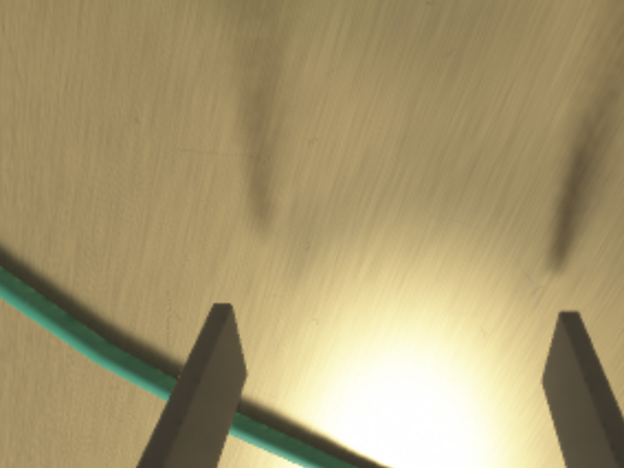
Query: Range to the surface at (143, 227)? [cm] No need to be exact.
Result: 13 centimeters
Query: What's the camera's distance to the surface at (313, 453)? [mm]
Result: 142 millimeters
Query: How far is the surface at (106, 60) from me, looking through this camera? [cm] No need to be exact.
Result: 12 centimeters
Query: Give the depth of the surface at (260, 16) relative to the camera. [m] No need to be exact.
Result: 0.11 meters
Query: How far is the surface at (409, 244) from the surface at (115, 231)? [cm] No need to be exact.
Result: 7 centimeters
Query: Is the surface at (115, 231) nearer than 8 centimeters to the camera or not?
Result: no
